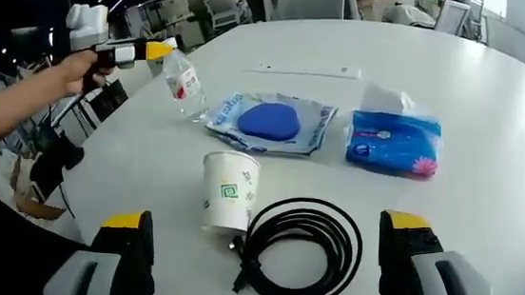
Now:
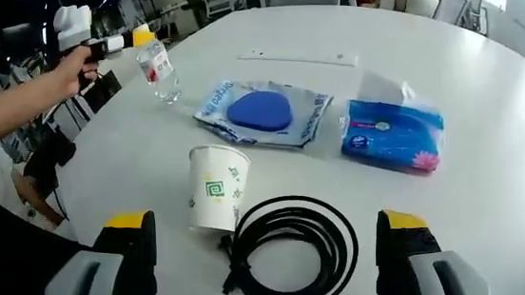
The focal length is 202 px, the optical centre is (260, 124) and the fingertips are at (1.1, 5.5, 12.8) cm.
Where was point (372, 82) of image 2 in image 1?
[374, 93]
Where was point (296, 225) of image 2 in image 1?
[304, 225]
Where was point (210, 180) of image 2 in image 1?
[225, 183]
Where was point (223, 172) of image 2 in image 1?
[236, 176]
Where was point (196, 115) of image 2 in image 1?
[207, 125]
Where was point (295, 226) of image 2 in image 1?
[303, 226]
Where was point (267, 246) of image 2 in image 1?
[277, 246]
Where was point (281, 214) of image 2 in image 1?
[290, 216]
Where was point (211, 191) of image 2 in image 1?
[226, 193]
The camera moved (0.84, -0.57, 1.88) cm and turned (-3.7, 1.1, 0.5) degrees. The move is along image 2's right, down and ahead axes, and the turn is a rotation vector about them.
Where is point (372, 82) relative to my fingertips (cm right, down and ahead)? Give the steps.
Match in image 1: (374, 93)
Lens distortion: too large to triangulate
Depth ≈ 21.1 cm
Right of the camera ≈ 13.4 cm
Down from the camera ≈ -5.1 cm
From the fingertips = (right, down, depth) - fingertips = (13.4, -5.1, 21.1) - (1.1, 5.5, 12.8) = (12.3, -10.6, 8.3) cm
Would closing now pinch that exact spot? no
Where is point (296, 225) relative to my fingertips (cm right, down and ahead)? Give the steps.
Match in image 1: (304, 225)
Lens distortion: too large to triangulate
Depth ≈ 18.7 cm
Right of the camera ≈ 3.7 cm
Down from the camera ≈ 10.3 cm
From the fingertips = (right, down, depth) - fingertips = (3.7, 10.3, 18.7) - (1.1, 5.5, 12.8) = (2.6, 4.8, 5.9) cm
Would closing now pinch that exact spot? no
